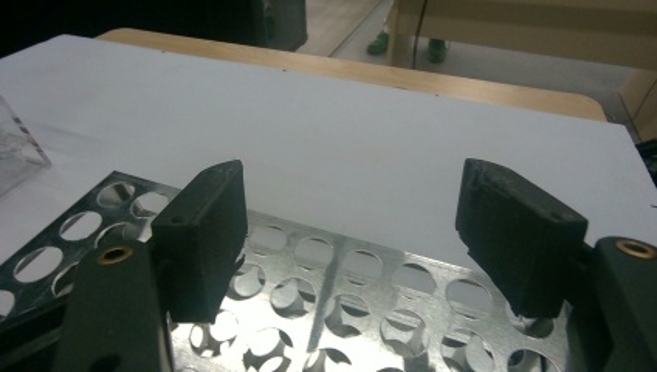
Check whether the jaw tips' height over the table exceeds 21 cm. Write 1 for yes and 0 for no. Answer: 0
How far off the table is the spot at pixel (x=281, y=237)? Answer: 7.3 cm
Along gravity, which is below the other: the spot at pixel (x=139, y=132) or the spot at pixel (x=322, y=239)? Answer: the spot at pixel (x=139, y=132)
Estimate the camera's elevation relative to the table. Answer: 20.5 cm
